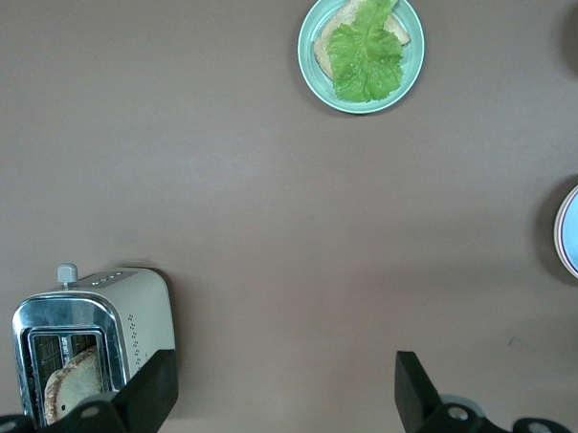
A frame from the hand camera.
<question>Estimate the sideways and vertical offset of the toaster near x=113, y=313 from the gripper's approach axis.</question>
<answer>left: 252 mm / down: 73 mm</answer>
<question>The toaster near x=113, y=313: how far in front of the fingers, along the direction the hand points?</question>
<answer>approximately 323 mm</answer>
